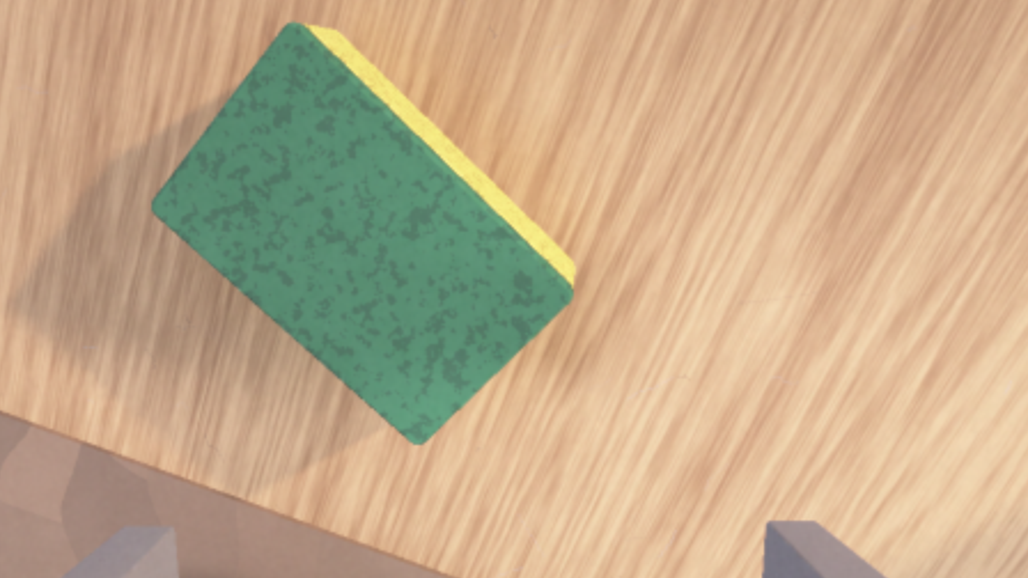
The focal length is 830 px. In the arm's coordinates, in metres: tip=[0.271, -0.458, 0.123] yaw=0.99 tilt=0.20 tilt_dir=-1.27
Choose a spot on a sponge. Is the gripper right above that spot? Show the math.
Sponge: pixel (365, 232)
Where the gripper would land: (518, 366)
Offset right in the picture ≈ -0.035 m
Offset up in the picture ≈ 0.045 m
Picture right, in the arm's axes = (cos(yaw), sin(yaw)) = (cos(0.99), sin(0.99)) = (0.549, 0.836)
Picture up, in the arm's axes = (-sin(yaw), cos(yaw)) = (-0.836, 0.549)
Move = offset right × picture right + offset up × picture up = -0.035 × (0.549, 0.836) + 0.045 × (-0.836, 0.549) = (-0.057, -0.005) m
Goal = tip + move = (0.271, -0.458) + (-0.057, -0.005) = (0.214, -0.463) m
Length of the move = √((-0.057)² + (-0.005)²) = 0.057 m
Lined up (within 0.02 m)? 0.057 ≥ 0.02, so no
